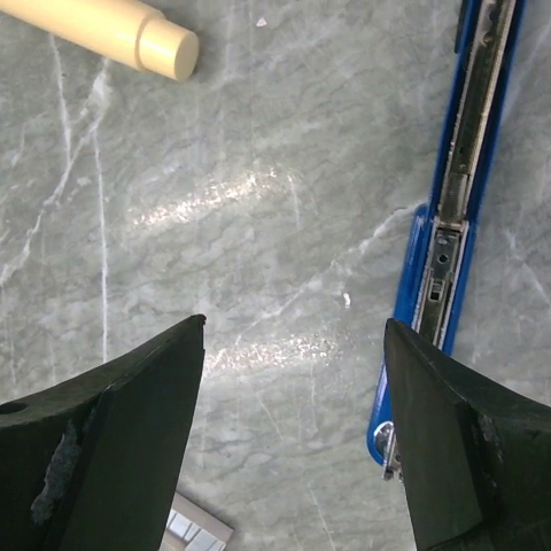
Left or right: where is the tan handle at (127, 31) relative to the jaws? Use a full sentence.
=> In the photo, the tan handle at (127, 31) is found to the left of the gripper.
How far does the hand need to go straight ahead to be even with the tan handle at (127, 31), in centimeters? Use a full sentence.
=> The gripper's remaining advance to be level with the tan handle at (127, 31) is 14.8 cm.
